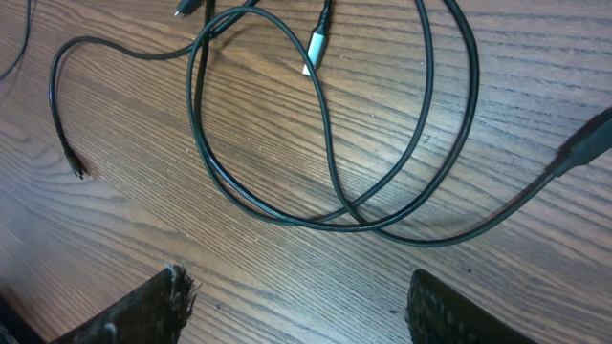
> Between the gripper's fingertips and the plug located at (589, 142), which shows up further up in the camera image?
In the camera image, the plug located at (589, 142) appears further up.
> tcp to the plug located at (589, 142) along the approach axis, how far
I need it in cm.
Around 7.6 cm to go.
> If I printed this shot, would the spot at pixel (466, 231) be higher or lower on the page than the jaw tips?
In the shot, the spot at pixel (466, 231) appears higher than the jaw tips.
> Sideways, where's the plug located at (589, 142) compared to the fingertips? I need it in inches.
Best guess: 5.7 in to the right.
